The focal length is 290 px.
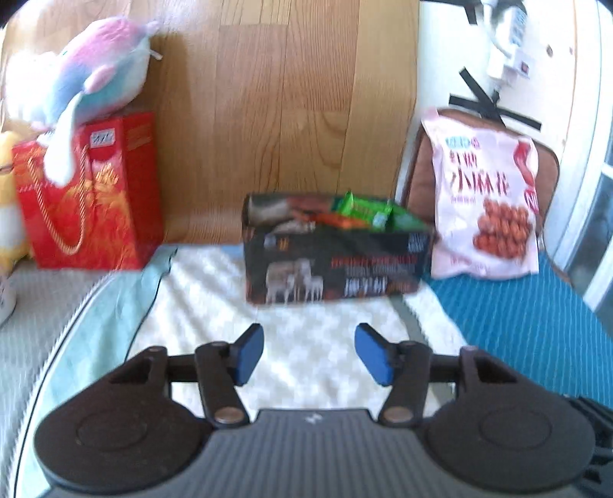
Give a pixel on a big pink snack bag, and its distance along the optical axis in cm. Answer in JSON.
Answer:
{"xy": [486, 203], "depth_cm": 31.9}

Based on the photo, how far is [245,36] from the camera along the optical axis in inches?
10.39

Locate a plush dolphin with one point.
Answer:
(92, 72)

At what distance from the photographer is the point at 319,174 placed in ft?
1.287

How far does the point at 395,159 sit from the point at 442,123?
8.9cm

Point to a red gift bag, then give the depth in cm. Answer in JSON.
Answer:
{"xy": [92, 195], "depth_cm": 25.2}

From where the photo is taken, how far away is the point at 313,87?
0.309 metres

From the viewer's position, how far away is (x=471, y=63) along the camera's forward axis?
1.012 feet

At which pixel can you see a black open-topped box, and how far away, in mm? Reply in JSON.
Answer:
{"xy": [337, 264], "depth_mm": 279}

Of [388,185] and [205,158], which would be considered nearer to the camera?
[205,158]

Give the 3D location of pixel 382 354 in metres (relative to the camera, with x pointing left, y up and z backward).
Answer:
(-0.026, -0.034, -0.100)

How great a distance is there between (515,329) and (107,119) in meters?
0.513

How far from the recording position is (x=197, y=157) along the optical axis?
1.146 feet

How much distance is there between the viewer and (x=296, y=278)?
0.277 meters

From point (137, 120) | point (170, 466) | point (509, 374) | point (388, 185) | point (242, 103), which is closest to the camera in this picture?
point (170, 466)

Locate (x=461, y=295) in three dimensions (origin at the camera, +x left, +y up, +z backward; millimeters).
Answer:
(-180, -39, -313)

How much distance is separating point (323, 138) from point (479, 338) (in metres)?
0.309

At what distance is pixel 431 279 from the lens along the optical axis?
13.65 inches

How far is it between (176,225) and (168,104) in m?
0.181

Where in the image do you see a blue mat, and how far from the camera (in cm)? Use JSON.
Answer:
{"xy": [517, 318], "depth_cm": 27.9}

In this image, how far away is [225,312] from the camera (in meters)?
0.265

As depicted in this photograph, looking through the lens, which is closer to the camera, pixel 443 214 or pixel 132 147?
pixel 132 147
